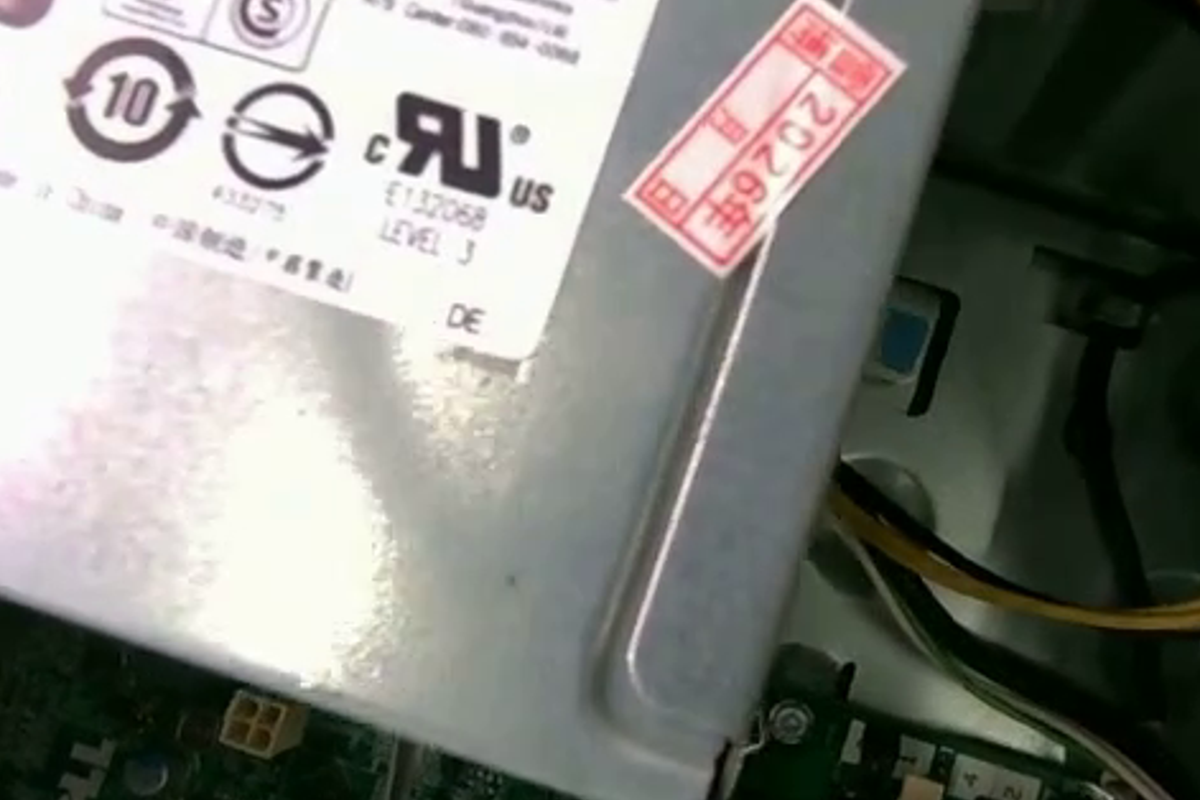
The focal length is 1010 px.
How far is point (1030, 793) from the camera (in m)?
0.187
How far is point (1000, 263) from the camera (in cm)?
20.8
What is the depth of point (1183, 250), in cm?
20.6
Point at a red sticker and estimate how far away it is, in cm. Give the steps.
Pixel: (768, 131)
Edge pixels: (673, 238), (855, 25)
Apparent size = sqrt((855 - 673)**2 + (238 - 25)**2) = 280 px
Physical size ~ 1.5 cm
Depth = focal length * physical size / apparent size = 1010 * 1.5 / 280 = 5.4 cm
